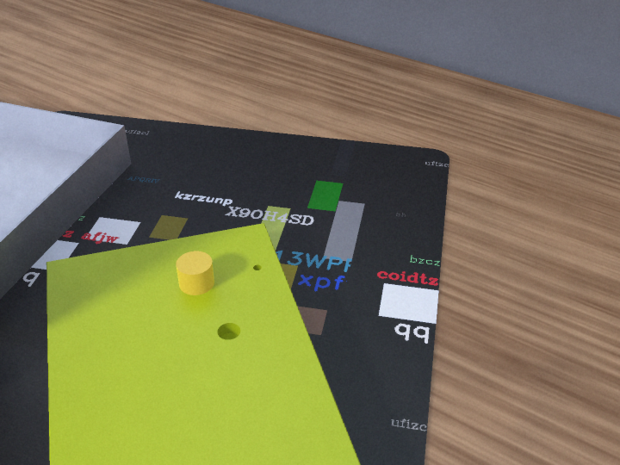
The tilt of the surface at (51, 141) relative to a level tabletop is 90°.
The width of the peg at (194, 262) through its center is 1.8 centimetres.
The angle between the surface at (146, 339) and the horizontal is 0°.
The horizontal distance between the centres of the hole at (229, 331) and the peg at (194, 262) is 4.0 centimetres.
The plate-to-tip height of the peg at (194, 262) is 1.4 centimetres.
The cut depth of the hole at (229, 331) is 0.7 centimetres.
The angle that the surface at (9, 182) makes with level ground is 0°.
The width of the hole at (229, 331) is 1.1 centimetres.
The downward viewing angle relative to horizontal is 39°.
